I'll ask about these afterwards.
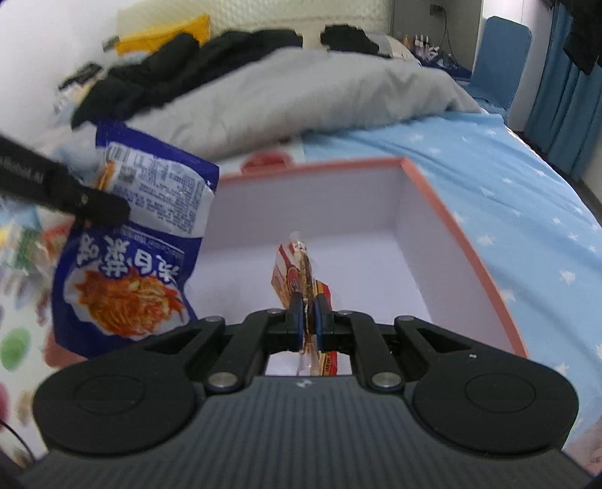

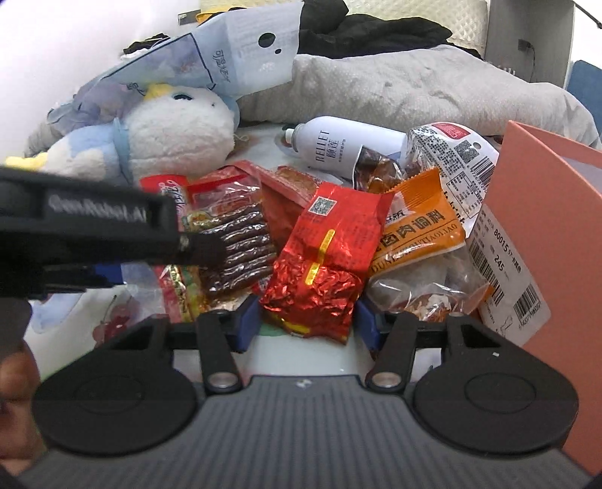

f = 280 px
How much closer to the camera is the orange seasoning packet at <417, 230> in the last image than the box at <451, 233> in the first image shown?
6.1 cm
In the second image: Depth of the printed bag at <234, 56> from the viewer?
23.9 cm
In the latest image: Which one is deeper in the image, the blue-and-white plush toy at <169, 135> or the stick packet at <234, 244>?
the blue-and-white plush toy
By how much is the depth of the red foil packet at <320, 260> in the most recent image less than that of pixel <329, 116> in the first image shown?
35.7 cm
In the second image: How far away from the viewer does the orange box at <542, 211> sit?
10.1 cm
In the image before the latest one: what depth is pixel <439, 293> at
26.0 cm
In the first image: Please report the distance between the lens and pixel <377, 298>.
30.9 cm
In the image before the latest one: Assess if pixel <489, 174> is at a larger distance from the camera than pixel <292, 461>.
yes
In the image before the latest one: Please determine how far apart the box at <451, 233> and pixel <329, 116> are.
38.0 cm
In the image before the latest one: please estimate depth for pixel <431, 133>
56.7 cm
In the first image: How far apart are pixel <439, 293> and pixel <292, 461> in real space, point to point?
26.7 cm
